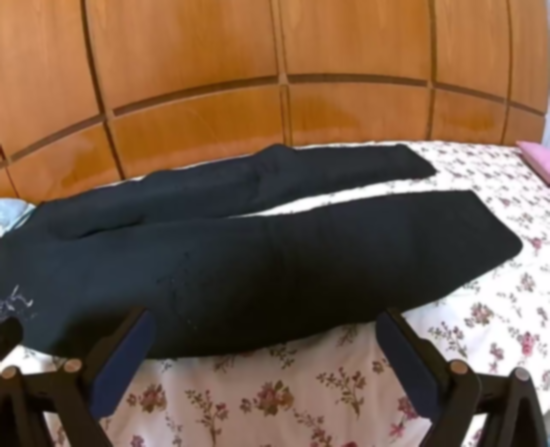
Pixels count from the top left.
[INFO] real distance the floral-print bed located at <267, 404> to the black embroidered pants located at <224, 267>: 12.4 centimetres
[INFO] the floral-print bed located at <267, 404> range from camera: 15.2 centimetres
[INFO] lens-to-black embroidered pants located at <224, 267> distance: 23.1 centimetres
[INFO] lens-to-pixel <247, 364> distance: 18.0 centimetres
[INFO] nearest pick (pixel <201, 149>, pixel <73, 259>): pixel <73, 259>
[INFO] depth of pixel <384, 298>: 20.6 centimetres
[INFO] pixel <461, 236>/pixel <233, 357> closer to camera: pixel <233, 357>
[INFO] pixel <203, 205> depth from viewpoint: 34.5 centimetres
